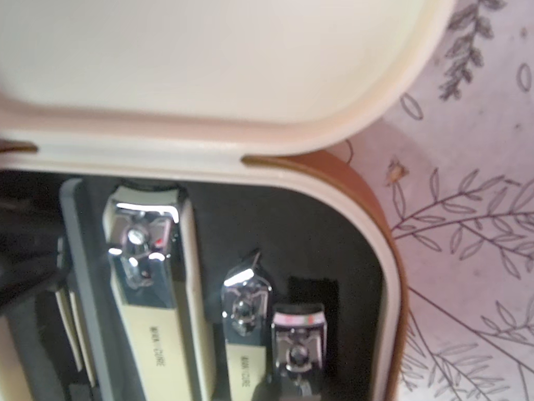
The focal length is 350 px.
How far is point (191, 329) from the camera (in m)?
0.091
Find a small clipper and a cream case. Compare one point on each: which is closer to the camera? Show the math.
Small clipper: pixel (246, 295), depth: about 8.6 cm
Cream case: pixel (173, 40), depth: about 6.3 cm
Comparison: 6.3 < 8.6
Answer: cream case
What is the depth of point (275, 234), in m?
0.083
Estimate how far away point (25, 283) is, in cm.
8.0
